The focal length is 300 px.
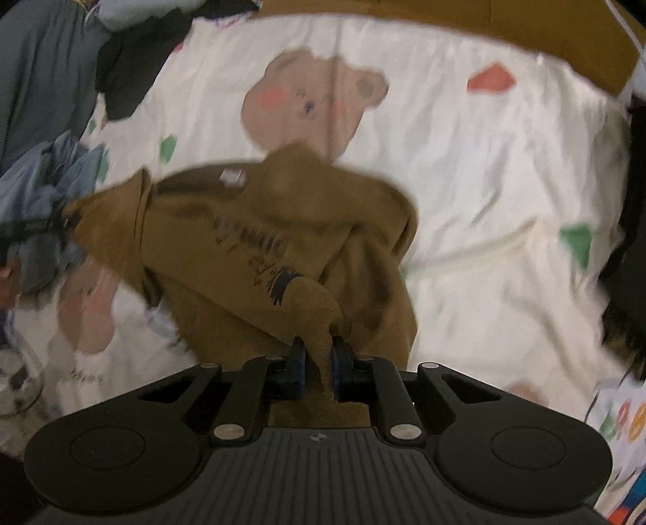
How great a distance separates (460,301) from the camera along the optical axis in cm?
24.8

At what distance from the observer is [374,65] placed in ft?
1.037

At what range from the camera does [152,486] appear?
36mm

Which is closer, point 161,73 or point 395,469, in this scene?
point 395,469

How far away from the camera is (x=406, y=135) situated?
0.946 feet

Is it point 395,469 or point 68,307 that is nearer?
point 395,469

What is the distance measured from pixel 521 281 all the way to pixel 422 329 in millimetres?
104

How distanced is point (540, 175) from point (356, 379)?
0.967ft

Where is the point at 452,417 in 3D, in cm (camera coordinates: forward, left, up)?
(6.0, -3.0, -3.3)

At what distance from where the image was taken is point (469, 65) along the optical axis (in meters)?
0.283

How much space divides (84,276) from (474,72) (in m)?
0.639

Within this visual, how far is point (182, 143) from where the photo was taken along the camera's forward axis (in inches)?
14.72

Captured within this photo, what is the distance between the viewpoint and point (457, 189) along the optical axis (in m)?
0.266

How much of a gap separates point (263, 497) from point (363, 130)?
331 mm

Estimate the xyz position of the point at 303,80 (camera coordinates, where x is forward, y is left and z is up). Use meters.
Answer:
(0.337, 0.025, 0.255)

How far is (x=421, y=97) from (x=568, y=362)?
32.1 centimetres

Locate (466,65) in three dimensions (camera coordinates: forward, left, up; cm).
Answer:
(28.4, -18.4, 26.8)

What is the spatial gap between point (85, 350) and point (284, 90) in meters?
0.479

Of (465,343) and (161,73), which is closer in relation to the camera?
(465,343)

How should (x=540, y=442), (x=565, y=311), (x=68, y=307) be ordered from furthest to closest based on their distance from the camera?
(x=68, y=307) → (x=565, y=311) → (x=540, y=442)

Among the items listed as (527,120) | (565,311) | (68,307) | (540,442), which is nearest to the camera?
(540,442)

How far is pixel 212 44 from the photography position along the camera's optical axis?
40.7 centimetres

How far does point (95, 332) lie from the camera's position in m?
0.349
